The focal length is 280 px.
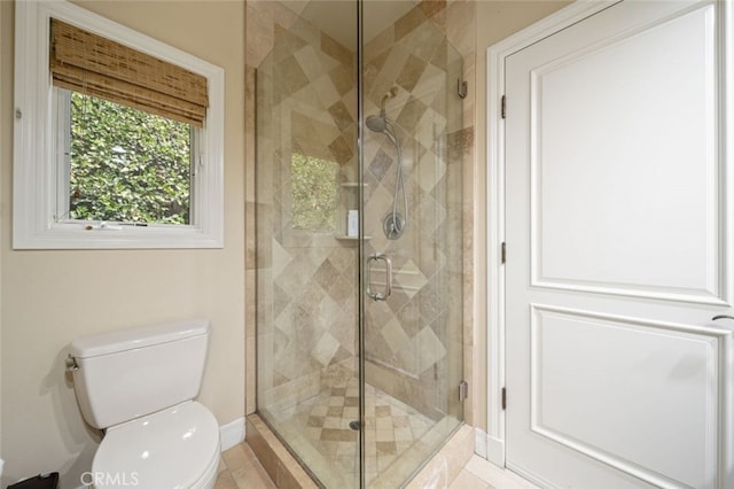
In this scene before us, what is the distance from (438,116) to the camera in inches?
61.8

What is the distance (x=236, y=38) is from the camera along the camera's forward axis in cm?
163

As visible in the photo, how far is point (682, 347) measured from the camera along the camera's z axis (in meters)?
1.03

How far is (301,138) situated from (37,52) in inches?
41.7

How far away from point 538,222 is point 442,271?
0.54m

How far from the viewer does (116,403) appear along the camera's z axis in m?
1.10

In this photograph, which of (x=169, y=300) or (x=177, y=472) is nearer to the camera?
(x=177, y=472)

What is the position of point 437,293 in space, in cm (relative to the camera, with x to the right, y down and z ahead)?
(40, 28, 159)

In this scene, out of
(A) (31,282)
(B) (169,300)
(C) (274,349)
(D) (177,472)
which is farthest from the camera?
(C) (274,349)

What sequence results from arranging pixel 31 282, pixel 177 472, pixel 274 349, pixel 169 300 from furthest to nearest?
pixel 274 349, pixel 169 300, pixel 31 282, pixel 177 472

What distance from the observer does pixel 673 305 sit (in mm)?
1038

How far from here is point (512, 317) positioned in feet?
4.74

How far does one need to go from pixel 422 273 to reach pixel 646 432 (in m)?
1.08

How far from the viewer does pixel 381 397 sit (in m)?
1.57

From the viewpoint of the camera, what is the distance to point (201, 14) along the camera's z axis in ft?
4.91

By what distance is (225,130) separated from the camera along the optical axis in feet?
5.23

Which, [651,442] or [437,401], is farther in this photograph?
[437,401]

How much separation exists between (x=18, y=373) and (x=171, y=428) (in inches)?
23.6

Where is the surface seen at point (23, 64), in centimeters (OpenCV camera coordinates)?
(-130, -68, 105)

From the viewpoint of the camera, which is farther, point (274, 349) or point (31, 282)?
point (274, 349)

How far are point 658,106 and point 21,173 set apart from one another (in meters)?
2.42

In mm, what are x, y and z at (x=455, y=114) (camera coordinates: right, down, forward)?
(508, -743, 1594)

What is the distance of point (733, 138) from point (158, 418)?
236 cm
